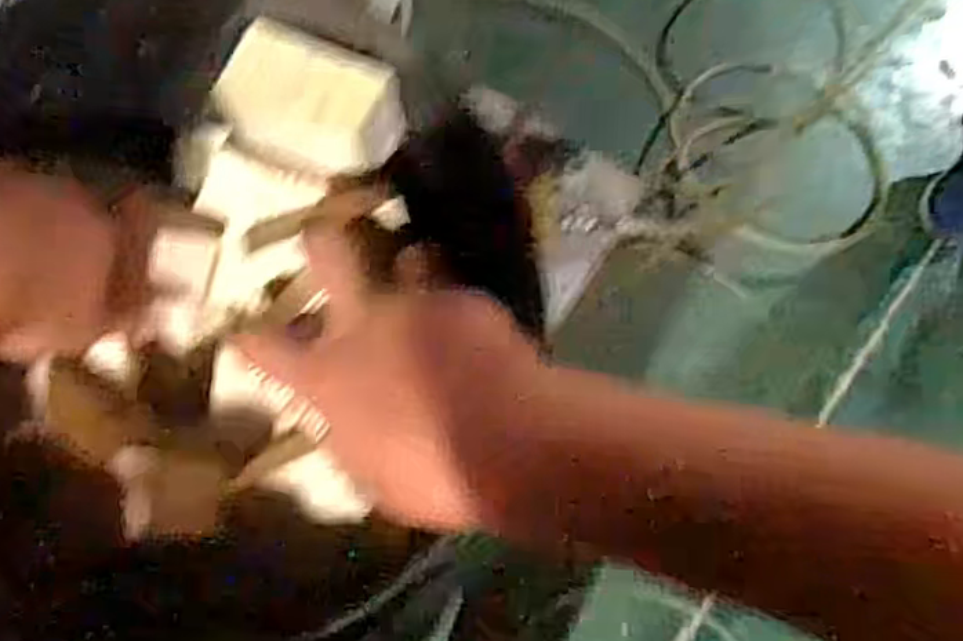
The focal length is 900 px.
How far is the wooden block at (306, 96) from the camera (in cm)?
46.8
